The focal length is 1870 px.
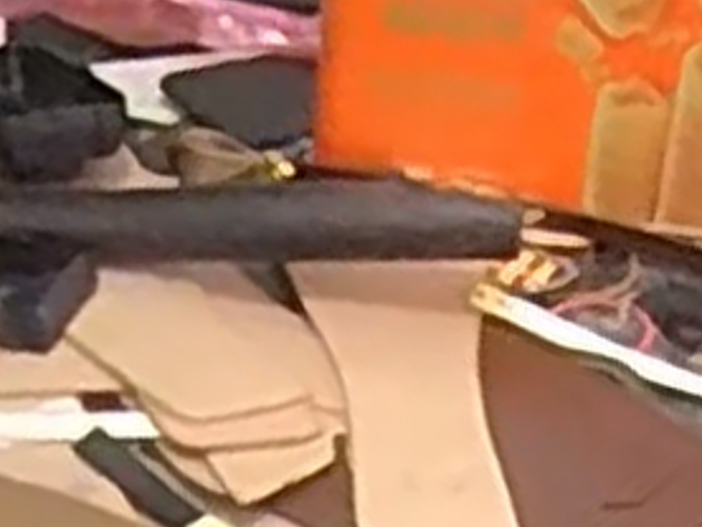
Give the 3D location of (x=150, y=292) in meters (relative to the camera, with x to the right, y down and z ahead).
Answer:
(-0.060, 0.009, 0.578)

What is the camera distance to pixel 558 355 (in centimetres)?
58.0

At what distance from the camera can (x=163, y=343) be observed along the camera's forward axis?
0.56m

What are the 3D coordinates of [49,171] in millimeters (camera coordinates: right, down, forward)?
(-98, -30, 621)

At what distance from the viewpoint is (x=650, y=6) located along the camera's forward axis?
0.61m

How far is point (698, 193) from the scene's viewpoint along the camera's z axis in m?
0.65

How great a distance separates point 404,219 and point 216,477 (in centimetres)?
10.5

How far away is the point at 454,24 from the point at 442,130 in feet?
0.13

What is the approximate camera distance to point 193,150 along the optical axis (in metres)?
0.66

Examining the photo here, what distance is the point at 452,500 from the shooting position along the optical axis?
1.677ft

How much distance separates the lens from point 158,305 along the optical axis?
0.57 m

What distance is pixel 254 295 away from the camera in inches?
23.05

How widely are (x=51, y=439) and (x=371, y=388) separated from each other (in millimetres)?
92

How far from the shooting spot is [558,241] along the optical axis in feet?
2.10

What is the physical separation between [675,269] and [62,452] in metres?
0.23

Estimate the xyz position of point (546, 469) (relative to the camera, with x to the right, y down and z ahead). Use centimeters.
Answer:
(5.5, 5.8, 52.6)

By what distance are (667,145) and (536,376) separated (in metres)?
0.12
